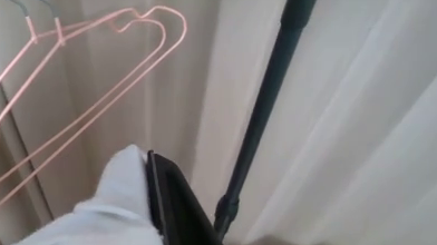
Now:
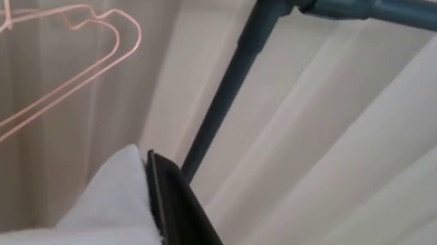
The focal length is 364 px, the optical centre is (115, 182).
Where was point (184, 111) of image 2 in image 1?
[241, 93]
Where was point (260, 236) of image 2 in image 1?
[341, 209]
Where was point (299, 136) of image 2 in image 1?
[372, 99]
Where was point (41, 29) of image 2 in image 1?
[90, 38]
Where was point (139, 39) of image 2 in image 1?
[185, 29]
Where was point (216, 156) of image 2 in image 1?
[281, 132]
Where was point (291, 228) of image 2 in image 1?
[377, 198]
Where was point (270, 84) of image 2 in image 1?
[330, 50]
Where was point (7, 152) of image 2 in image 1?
[74, 155]
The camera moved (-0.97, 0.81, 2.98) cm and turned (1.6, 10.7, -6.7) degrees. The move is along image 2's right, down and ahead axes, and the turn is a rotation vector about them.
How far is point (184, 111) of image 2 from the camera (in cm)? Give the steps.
Same point in image 1: (241, 93)
Lens distortion: small
Corrected for the turn = (241, 93) rotated by (-1.6, -10.7, 6.7) degrees = (177, 118)
Parallax in x = 177 - 184 = -7 px, too small to triangulate
Depth: about 74.3 cm
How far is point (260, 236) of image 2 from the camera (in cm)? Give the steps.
Same point in image 1: (341, 209)
Lens distortion: small
Corrected for the turn = (341, 209) rotated by (-1.6, -10.7, 6.7) degrees = (252, 237)
Parallax in x = 252 - 260 = -8 px, too small to triangulate
Depth: about 106.8 cm
